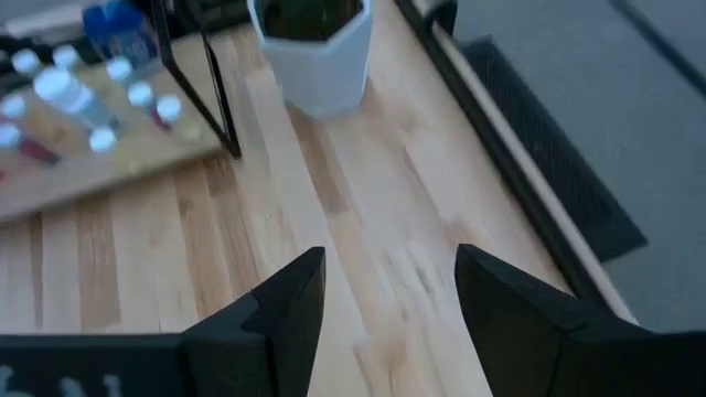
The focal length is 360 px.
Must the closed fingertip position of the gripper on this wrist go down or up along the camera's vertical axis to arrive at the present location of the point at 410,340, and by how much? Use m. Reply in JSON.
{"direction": "down", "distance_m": 0.131}

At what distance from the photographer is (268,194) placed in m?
0.463

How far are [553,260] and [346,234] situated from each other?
241 millimetres

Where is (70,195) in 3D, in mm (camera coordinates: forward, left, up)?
(432, 352, 7)

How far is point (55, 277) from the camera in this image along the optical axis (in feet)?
1.428

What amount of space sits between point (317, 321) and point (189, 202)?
0.428m

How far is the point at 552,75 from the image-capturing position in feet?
5.093

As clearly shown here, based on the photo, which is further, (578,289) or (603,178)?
(603,178)

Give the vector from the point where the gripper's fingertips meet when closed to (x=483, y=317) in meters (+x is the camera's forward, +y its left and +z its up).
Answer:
(-0.025, -0.019, -0.009)

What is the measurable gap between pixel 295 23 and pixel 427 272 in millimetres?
316

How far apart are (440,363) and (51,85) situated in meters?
0.515

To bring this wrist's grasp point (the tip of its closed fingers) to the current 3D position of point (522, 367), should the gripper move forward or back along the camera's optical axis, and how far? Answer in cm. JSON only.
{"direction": "back", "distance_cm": 4.1}

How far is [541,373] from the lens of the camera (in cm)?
6.2

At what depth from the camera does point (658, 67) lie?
1.541m

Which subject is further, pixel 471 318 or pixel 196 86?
pixel 196 86

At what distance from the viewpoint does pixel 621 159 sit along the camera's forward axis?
137.6 centimetres

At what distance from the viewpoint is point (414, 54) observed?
1.765 ft

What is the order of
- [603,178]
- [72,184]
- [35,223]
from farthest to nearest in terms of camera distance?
[603,178], [35,223], [72,184]

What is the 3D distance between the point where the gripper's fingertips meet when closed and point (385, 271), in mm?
313

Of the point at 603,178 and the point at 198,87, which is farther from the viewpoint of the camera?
the point at 603,178

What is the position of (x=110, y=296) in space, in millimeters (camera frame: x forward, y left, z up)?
(422, 295, -113)

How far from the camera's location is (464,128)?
1.585 feet

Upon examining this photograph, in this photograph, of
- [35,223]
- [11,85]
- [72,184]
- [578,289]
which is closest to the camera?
[578,289]

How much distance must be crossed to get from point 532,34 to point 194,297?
182.5 cm

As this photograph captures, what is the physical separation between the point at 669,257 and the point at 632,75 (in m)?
0.813

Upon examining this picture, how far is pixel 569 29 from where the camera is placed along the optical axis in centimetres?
165.5

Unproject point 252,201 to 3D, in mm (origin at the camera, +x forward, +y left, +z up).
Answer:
(460, 136, 0)
